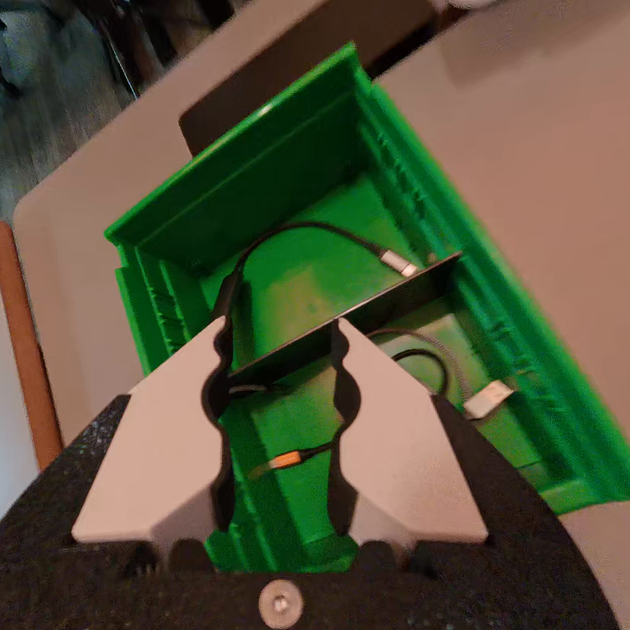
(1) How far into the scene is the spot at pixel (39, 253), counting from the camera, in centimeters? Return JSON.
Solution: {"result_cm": 43.7}
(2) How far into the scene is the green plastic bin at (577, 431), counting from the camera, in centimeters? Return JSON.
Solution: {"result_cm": 17.7}
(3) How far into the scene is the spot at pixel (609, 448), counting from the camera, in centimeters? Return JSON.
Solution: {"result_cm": 16.0}
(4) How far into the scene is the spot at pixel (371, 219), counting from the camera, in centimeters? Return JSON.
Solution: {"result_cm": 32.0}
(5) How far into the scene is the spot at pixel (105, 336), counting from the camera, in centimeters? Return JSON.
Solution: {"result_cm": 37.7}
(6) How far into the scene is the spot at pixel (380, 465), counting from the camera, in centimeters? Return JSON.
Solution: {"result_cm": 7.3}
